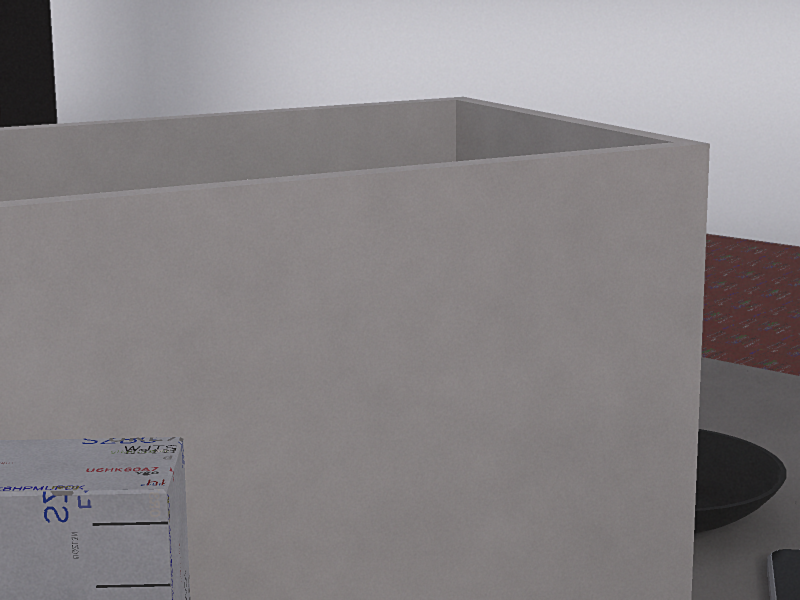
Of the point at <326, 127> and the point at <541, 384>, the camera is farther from the point at <326, 127>.
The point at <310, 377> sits 56.2 cm from the camera.
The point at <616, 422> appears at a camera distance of 63.2 cm.
